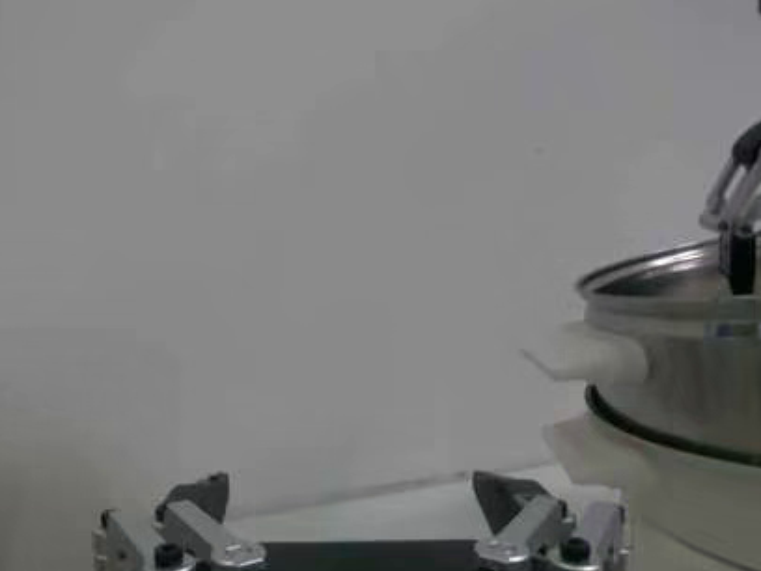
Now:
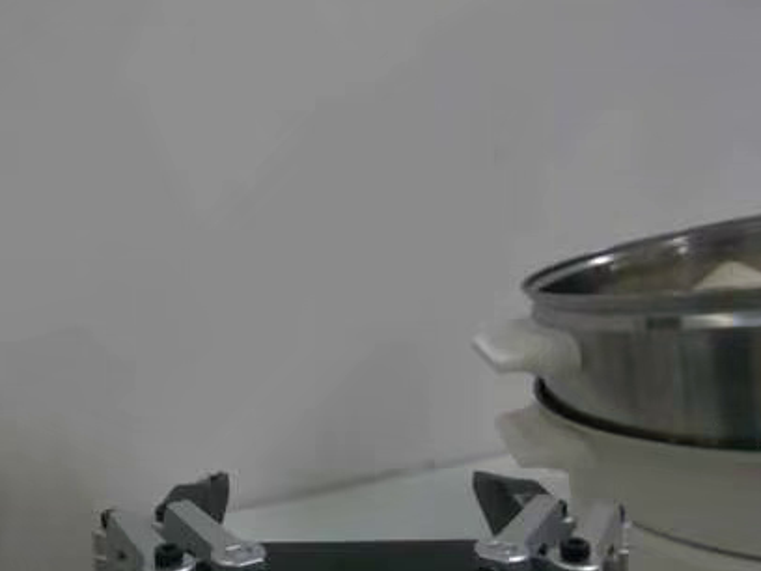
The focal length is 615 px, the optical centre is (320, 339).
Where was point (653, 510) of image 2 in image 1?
[723, 536]
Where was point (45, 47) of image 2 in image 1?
[75, 35]
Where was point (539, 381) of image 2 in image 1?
[592, 390]
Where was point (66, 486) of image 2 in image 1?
[82, 485]
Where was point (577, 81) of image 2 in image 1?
[626, 78]
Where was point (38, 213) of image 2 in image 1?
[63, 205]
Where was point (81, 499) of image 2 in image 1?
[97, 499]
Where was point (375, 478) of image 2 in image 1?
[401, 488]
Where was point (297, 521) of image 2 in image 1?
[319, 530]
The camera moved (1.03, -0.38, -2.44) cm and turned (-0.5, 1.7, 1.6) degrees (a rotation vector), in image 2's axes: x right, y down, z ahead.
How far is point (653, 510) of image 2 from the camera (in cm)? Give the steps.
In image 1: (723, 536)
Lens distortion: small
With the camera's turn undone = (723, 536) rotated by (0.5, -1.7, -1.6) degrees = (702, 516)
Shift in x = 702 - 653 = 49 px
Pixels from centre = 702 - 320 = 382 px
Depth = (focal length · move right - pixels from centre · move ahead) / shift = (615 · 1.03 - 382 · (-2.44)) / 49 = (633.45 - (-932.08)) / 49 = 1565.53 / 49 = 31.9 cm
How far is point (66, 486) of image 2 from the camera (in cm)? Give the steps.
In image 1: (82, 485)
Lens distortion: small
With the camera's turn undone = (82, 485) rotated by (0.5, -1.7, -1.6) degrees = (65, 488)
Shift in y = 488 - 486 = 2 px, too small to triangulate
Depth ≈ 72.8 cm
